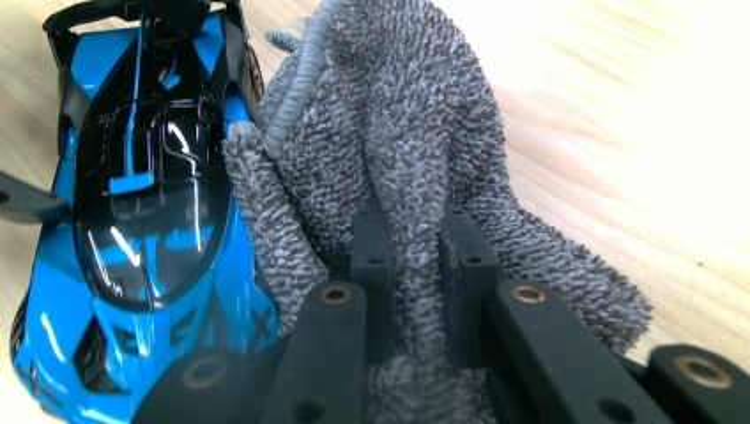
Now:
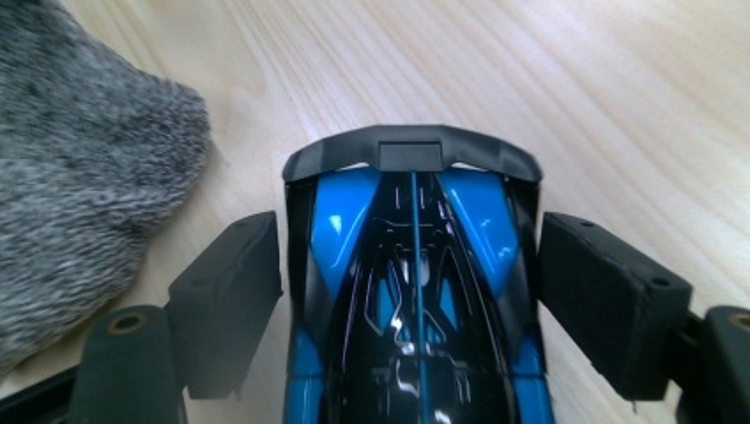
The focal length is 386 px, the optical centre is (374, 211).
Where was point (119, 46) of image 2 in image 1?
out of view
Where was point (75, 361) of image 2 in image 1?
out of view
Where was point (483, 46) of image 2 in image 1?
out of view
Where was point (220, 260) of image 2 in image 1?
on the gripper
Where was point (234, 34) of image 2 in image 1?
out of view
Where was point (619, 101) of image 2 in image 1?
out of view
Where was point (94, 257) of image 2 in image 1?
out of view
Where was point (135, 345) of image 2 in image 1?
on the gripper
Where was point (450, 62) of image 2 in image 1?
out of view
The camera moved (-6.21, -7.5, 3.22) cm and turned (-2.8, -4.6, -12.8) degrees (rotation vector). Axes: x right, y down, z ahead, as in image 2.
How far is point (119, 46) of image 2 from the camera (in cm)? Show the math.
In image 1: out of view, so can't triangulate
Depth by eye ≈ 16.5 cm
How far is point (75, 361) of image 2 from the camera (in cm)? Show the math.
In image 1: out of view, so can't triangulate
Depth by eye ≈ 11.0 cm
